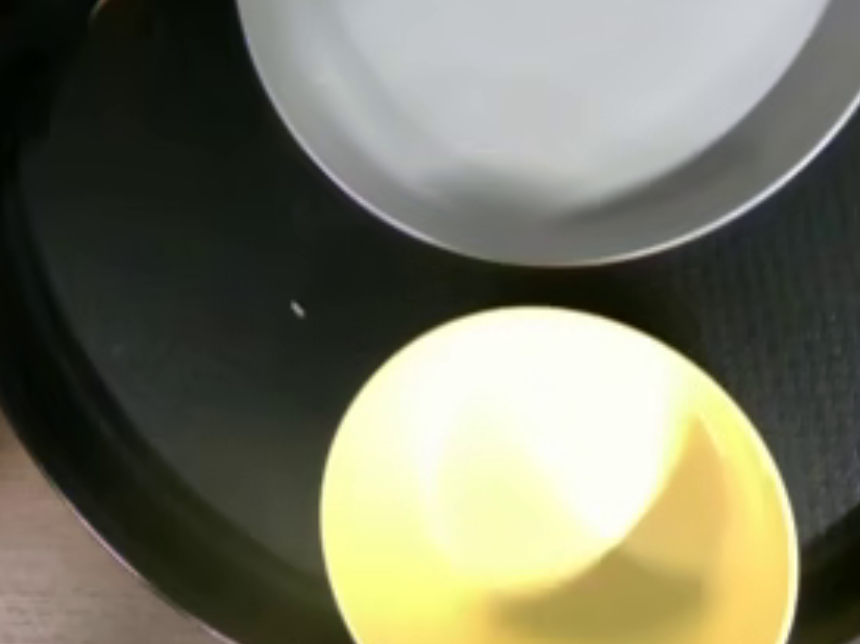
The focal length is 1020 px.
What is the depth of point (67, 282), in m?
0.356
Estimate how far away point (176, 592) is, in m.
0.329
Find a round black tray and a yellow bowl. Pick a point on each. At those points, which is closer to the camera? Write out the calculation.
Round black tray: at (189, 295), depth ≈ 34.0 cm
Yellow bowl: at (558, 501), depth ≈ 29.1 cm
Comparison: 29.1 < 34.0
Answer: yellow bowl
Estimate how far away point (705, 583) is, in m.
0.264
